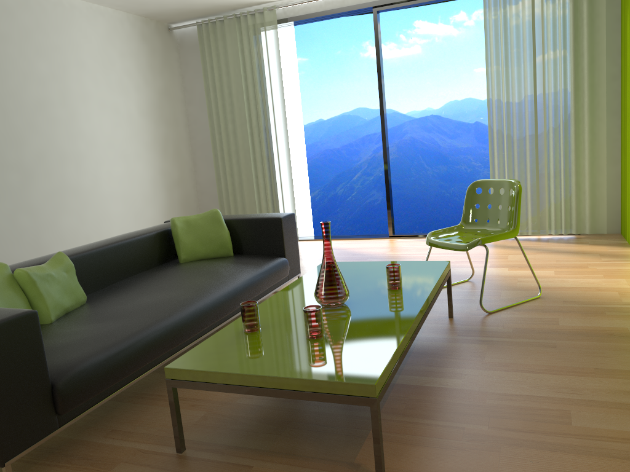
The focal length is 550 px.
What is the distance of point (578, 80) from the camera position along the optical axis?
4944 millimetres

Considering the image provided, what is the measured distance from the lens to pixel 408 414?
2.20 m

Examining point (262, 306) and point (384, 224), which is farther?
point (384, 224)

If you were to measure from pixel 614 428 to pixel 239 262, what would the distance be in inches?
93.3

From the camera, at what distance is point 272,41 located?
5932 millimetres

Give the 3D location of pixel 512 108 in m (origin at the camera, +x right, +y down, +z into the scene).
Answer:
(1.88, -1.22, 5.21)

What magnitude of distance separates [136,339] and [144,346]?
49mm

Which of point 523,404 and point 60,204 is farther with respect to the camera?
point 60,204

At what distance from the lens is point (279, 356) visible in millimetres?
2011

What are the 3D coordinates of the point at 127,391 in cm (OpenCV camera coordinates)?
(-92, 76, 267)

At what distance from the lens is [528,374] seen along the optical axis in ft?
8.02

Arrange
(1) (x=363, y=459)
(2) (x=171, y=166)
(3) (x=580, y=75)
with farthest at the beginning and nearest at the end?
(2) (x=171, y=166) > (3) (x=580, y=75) > (1) (x=363, y=459)

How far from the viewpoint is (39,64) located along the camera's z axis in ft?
15.4

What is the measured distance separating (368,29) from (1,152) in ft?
29.1

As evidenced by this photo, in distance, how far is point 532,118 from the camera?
5123 millimetres

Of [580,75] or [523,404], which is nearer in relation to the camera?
[523,404]

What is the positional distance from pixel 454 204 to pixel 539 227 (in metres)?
6.56

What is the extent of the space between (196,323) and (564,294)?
2.33m

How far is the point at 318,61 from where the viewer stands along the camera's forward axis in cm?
1164

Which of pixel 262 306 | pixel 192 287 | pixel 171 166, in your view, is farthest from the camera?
pixel 171 166

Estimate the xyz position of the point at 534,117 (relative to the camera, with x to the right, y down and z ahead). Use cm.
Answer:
(206, -111, 513)

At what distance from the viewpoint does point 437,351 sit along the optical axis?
2794 millimetres

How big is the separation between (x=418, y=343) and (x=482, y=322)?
469 millimetres
